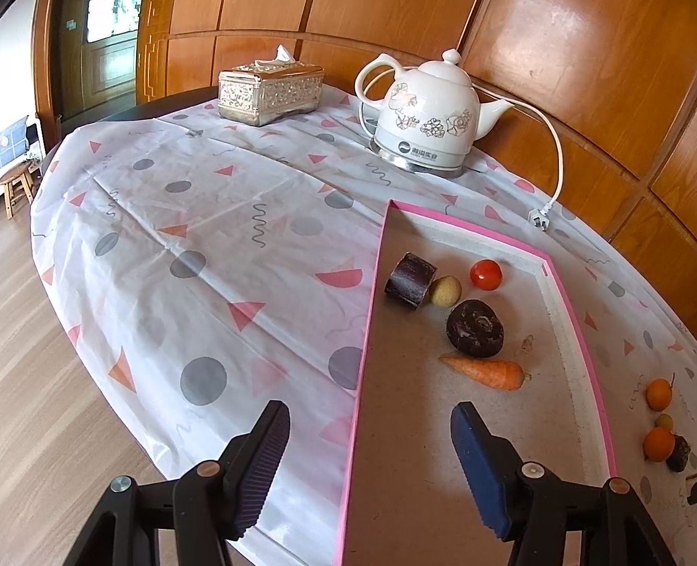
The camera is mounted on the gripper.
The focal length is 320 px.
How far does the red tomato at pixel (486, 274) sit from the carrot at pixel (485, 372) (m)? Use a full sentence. In the real scene, the carrot at pixel (485, 372) and the red tomato at pixel (486, 274) are separated by 0.097 metres, point to point.
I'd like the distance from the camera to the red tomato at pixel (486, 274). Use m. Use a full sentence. The distance from the camera to the red tomato at pixel (486, 274) is 0.253 metres.
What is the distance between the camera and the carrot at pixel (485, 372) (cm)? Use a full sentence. The camera sees the carrot at pixel (485, 372) at a depth of 18.8 centimetres.
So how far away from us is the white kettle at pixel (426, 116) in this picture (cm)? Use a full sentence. In this image, the depth of the white kettle at pixel (426, 116) is roughly 37.2 centimetres.
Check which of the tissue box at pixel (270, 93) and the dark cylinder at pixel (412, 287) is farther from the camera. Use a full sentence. Of the tissue box at pixel (270, 93) and the dark cylinder at pixel (412, 287), the more remote from the camera is the tissue box.
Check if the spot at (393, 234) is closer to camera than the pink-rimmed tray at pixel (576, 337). No
